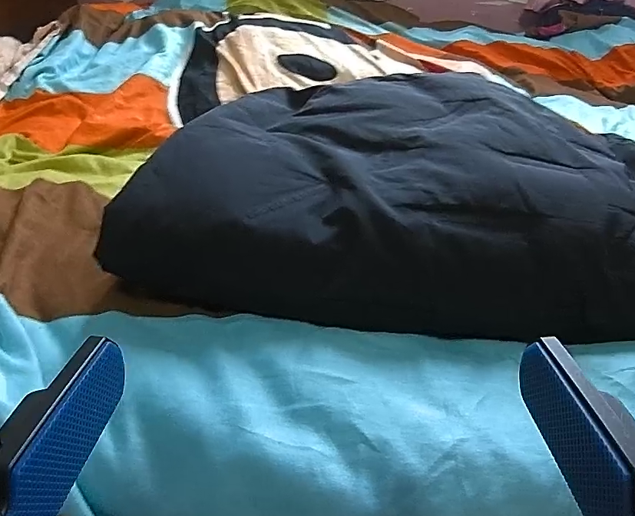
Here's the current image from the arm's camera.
### Relative to the camera, is the point at 220,508 nearer than the point at 100,281?
yes

### what is distance of the striped bedspread seen at 277,426 to the camera
A rough figure will do. Don't guess: give "NOT_FOUND" if it isn't shown.
about 0.21 m

### Is the dark garment seen at 415,196 nearer to the point the photo was taken from than the point at 124,6? Don't guess: give "NOT_FOUND" if it isn't shown.
yes

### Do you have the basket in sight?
no

